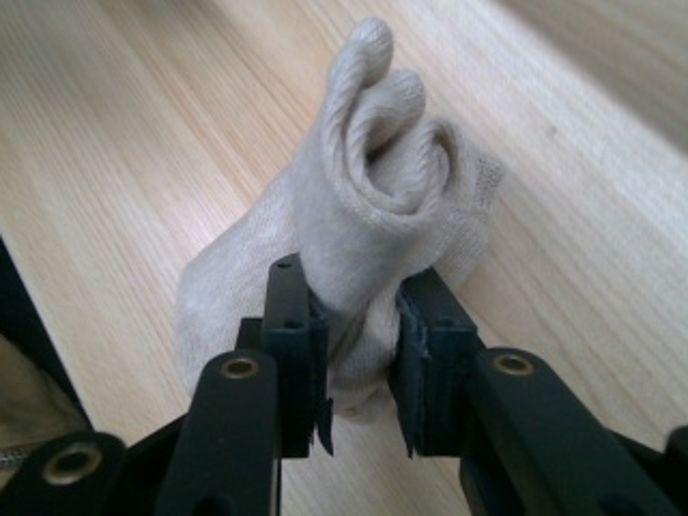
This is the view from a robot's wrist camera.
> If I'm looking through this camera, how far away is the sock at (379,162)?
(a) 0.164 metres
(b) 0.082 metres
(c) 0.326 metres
(b) 0.082 metres
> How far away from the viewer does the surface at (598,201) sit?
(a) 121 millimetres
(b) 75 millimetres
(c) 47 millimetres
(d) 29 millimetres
(a) 121 millimetres
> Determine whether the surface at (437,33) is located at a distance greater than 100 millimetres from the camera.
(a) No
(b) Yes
(b) Yes
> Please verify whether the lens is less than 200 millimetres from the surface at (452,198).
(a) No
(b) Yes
(b) Yes
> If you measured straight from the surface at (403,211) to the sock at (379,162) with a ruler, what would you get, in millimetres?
11 millimetres.
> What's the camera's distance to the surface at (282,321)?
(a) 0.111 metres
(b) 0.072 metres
(b) 0.072 metres
